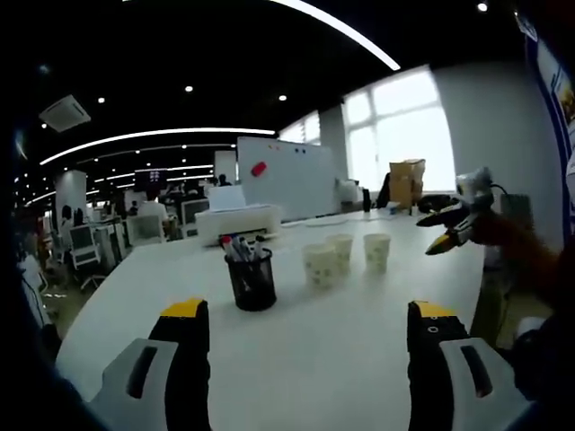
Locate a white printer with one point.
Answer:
(237,220)

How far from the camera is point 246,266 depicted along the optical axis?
0.291 m

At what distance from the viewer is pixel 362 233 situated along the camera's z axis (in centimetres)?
86.5

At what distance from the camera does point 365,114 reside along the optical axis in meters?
2.607

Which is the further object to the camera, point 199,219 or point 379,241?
point 199,219

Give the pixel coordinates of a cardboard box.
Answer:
[403,180]

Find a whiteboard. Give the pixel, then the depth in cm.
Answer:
(285,178), 136.8 cm

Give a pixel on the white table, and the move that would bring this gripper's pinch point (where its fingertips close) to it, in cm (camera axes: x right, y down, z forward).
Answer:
(341,332), offset (5.8, 11.8, 10.9)

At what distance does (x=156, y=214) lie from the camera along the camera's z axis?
1.772 metres

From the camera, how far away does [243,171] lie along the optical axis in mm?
1176

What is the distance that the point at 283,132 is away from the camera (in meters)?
4.674

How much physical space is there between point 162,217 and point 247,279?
2225 mm

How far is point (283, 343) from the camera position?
0.720 feet

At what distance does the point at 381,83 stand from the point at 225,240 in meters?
3.090

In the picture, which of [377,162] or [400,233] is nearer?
[400,233]

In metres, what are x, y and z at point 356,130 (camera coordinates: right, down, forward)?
(0.866, -1.421, 2.827)

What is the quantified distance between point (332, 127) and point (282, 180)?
7.827ft

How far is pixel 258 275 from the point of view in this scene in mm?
302

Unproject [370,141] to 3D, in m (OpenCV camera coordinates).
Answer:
(1.032, -1.161, 2.642)

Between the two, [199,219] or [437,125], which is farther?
[437,125]

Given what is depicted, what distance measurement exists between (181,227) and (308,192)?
1735mm

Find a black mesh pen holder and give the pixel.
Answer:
(252, 279)
